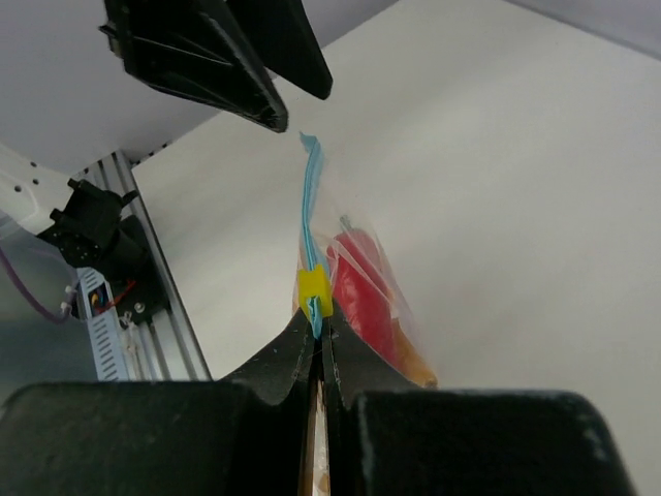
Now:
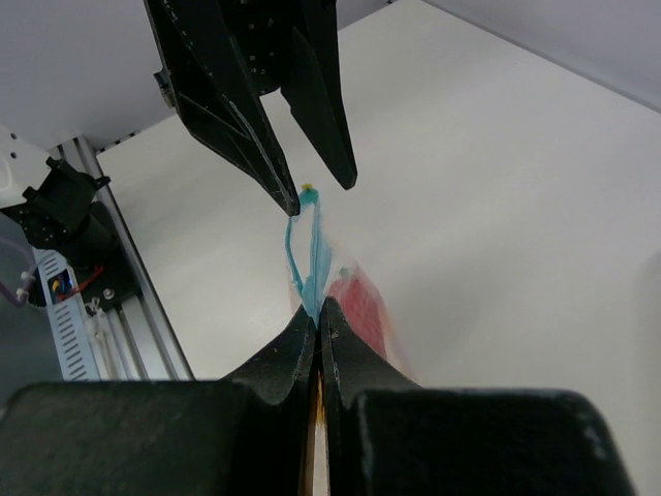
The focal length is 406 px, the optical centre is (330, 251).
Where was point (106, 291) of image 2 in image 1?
[137, 305]
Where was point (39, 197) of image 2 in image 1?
[65, 218]
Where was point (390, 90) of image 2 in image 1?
[416, 81]
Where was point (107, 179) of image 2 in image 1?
[135, 193]
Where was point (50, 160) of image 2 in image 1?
[71, 182]
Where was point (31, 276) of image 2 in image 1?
[74, 290]
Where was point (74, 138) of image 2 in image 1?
[113, 153]
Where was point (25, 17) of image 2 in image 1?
[57, 44]
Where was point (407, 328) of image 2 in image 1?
[430, 342]
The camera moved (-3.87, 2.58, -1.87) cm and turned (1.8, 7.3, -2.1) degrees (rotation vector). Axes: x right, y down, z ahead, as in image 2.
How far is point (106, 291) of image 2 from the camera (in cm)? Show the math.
Same point in image 1: (137, 305)
Lens distortion: small
Corrected for the turn = (137, 305) rotated by (-1.8, -7.3, 2.1) degrees = (66, 314)
Shift in x = 66 - 106 = -40 px
Pixels from centre = 66 - 330 = -264 px
Depth = (focal length × move right - pixels from centre × move ahead) / shift = (406 × (-3.87) - (-264) × (-1.87)) / (-40) = (-1571.22 - 493.68) / (-40) = -2064.9 / (-40) = 51.6 cm
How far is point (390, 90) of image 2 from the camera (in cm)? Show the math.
Same point in image 1: (416, 81)
Lens distortion: small
Corrected for the turn = (416, 81) rotated by (-1.8, -7.3, 2.1) degrees = (368, 101)
Shift in x = 368 - 390 = -22 px
Pixels from centre = 368 - 330 = 38 px
Depth = (focal length × move right - pixels from centre × move ahead) / shift = (406 × (-3.87) - 38 × (-1.87)) / (-22) = (-1571.22 - (-71.06)) / (-22) = -1500.16 / (-22) = 68.2 cm
